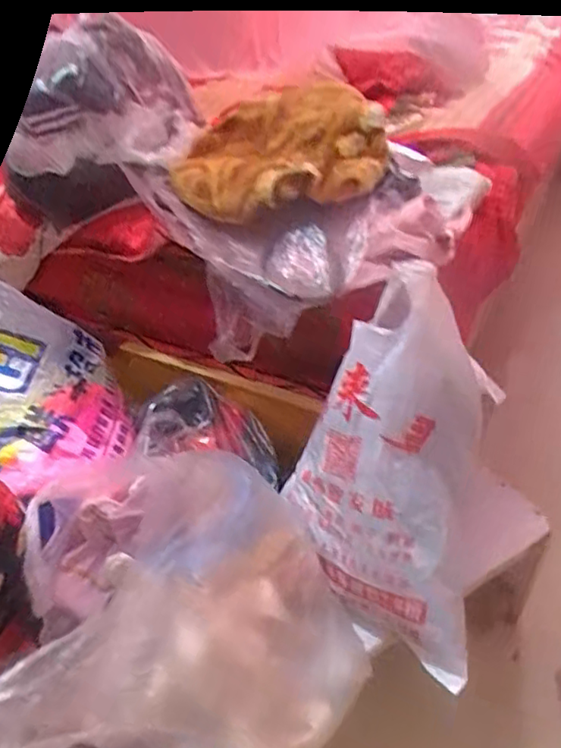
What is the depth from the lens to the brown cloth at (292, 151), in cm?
71.4
